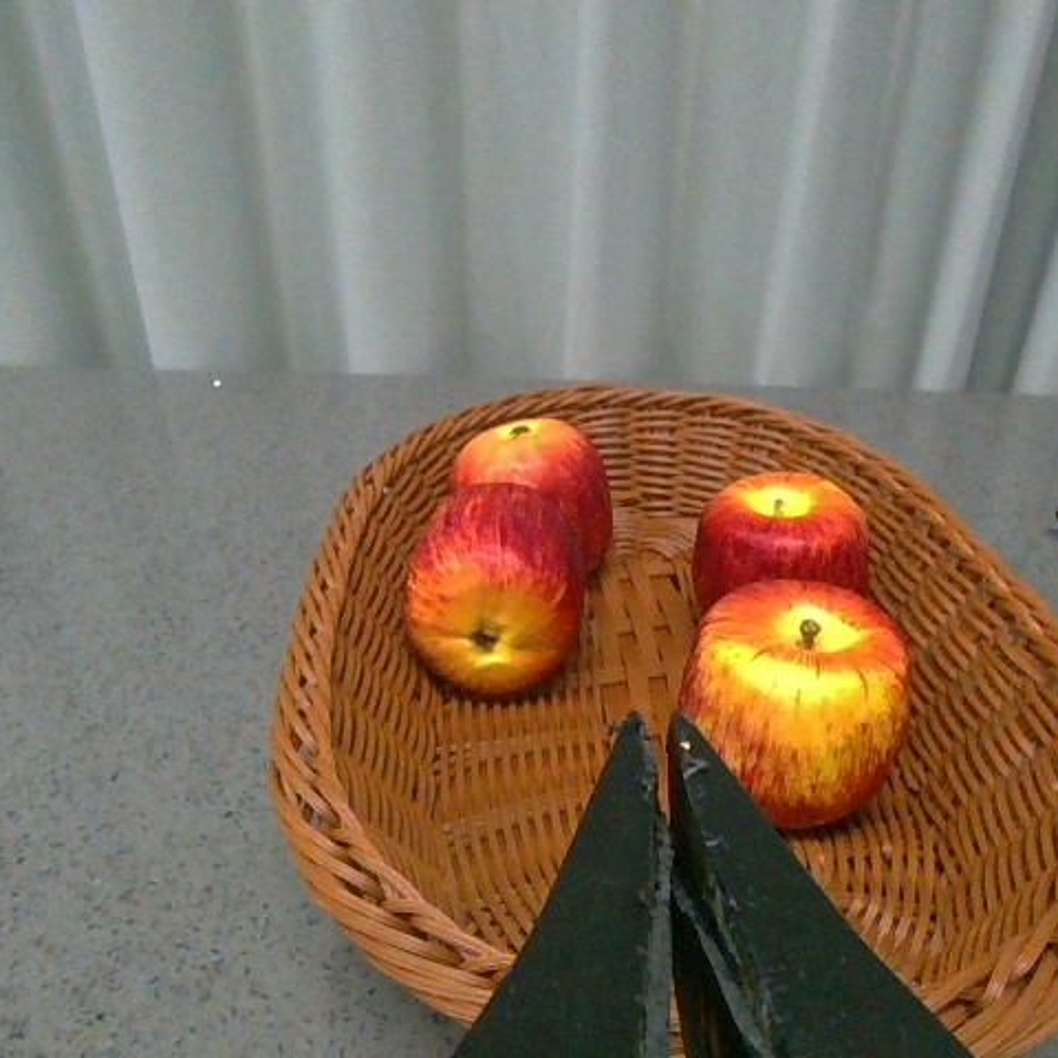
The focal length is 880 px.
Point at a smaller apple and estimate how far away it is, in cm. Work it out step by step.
Position in the image: (543, 452)
Edge pixels: (477, 434), (611, 516)
Apparent span = sqrt((611 - 477)^2 + (516 - 434)^2) = 157 px
Physical span: about 6.6 cm
Distance = focal length * physical span / apparent span = 880 * 6.6 / 157 = 37.0 cm
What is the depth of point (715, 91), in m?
0.580
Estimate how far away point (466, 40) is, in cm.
57.0
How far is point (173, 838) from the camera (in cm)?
27.7
